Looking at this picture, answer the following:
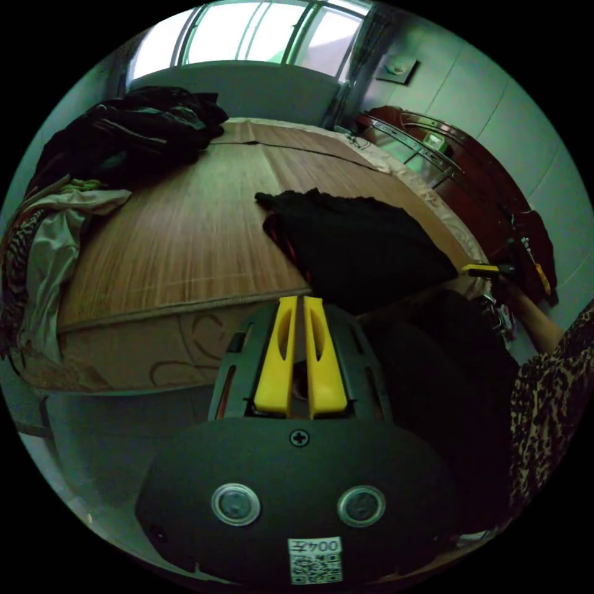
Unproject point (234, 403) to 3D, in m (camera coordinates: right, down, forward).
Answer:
(-0.025, 0.040, 0.059)

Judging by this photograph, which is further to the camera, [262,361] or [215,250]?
[215,250]

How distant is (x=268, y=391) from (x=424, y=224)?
0.774 m

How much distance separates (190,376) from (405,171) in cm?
143.9

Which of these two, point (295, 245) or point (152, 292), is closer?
point (152, 292)

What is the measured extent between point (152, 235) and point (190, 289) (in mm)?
147

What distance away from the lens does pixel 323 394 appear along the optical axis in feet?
0.214

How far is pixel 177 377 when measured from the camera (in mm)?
220

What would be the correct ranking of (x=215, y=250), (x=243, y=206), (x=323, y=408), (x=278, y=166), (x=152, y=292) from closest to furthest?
(x=323, y=408) → (x=152, y=292) → (x=215, y=250) → (x=243, y=206) → (x=278, y=166)

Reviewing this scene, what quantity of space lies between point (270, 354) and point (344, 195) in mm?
517

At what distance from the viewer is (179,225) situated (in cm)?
24.3

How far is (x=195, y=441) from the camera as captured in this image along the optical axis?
0.041 metres

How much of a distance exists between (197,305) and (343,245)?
251 millimetres

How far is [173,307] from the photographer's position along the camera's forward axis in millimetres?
181

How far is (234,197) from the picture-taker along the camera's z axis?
1.027ft

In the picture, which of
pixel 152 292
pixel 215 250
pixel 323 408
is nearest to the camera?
pixel 323 408

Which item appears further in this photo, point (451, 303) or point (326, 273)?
point (451, 303)

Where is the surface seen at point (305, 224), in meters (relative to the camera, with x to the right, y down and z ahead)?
(0.014, -0.138, 0.292)

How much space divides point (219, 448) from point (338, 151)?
113.2cm

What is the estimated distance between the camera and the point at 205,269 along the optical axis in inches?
8.59

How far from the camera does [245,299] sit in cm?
21.3

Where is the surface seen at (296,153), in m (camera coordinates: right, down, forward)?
(-0.005, -0.576, 0.533)

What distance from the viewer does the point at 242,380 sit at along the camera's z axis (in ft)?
0.223
